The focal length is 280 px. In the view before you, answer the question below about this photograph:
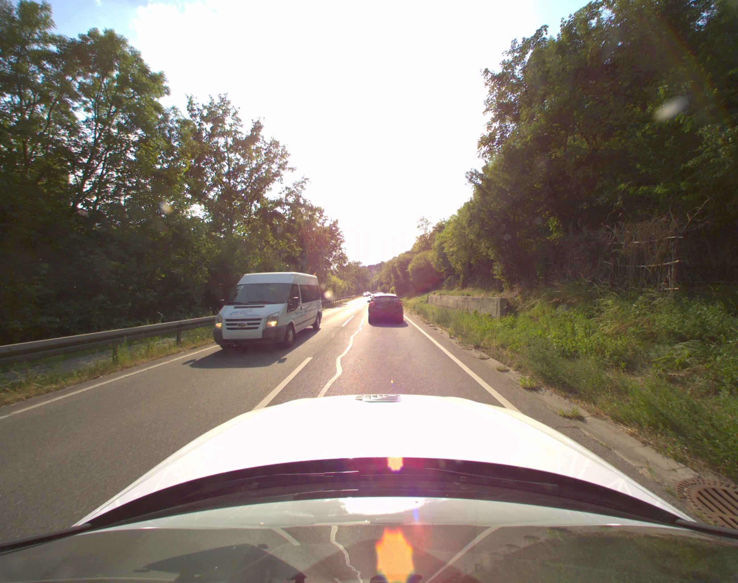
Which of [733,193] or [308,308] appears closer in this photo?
[733,193]

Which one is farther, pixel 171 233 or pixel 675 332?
pixel 171 233

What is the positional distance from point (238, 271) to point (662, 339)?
1967cm

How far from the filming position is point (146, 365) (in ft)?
20.0

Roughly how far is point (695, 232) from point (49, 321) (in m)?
17.9

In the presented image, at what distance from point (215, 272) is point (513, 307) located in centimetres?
1532

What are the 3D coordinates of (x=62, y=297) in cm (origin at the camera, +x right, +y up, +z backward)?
(-1020, -23, -905)

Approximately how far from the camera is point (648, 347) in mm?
4551

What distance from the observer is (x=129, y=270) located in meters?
10.7

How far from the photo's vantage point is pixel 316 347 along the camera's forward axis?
7.63 m

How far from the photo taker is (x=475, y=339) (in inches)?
315

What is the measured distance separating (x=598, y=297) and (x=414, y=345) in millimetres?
4461

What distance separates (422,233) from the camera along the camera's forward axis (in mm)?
47487

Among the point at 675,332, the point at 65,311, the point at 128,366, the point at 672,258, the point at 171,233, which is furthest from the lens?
the point at 171,233

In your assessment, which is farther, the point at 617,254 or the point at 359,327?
the point at 359,327

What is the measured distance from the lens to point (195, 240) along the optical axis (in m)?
12.7

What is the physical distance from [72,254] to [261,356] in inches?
385

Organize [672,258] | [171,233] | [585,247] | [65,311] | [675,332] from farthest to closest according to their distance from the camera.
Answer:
[171,233], [65,311], [585,247], [672,258], [675,332]

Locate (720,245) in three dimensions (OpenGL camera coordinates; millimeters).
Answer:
(7877, 1001, -6277)

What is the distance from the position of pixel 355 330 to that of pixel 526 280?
7.84 meters

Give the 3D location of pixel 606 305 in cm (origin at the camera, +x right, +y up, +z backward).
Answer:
(511, -35, -608)

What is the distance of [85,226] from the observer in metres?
10.1

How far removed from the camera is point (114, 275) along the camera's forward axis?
9.95 metres
